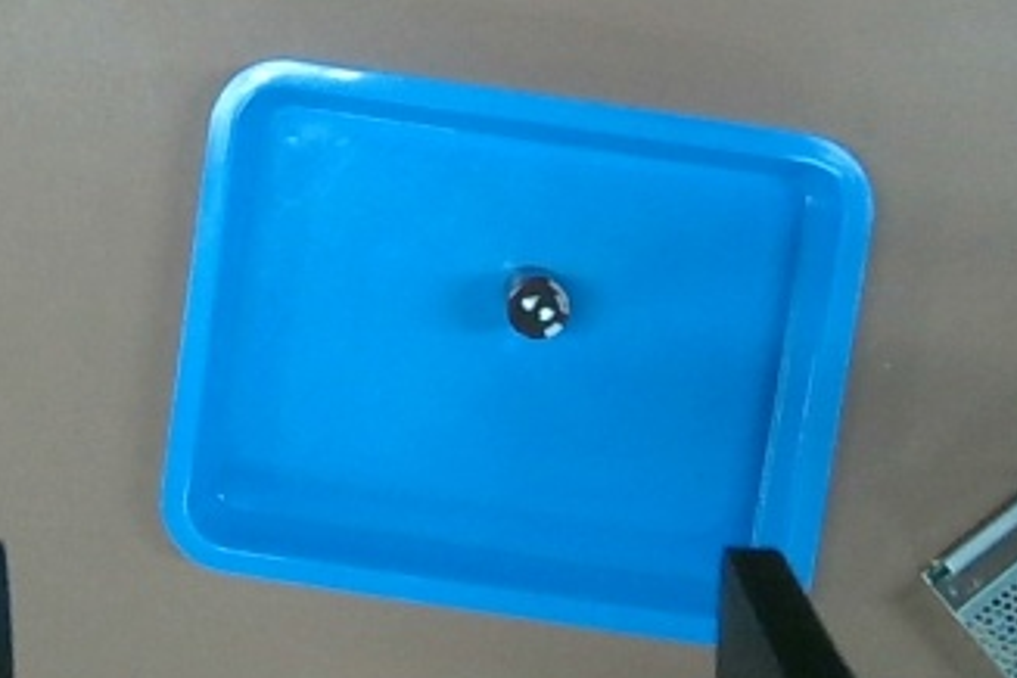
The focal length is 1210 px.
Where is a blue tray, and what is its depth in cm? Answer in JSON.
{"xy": [377, 440], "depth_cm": 63.7}
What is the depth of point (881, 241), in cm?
63.1
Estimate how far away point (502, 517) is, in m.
0.64
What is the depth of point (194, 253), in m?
0.61
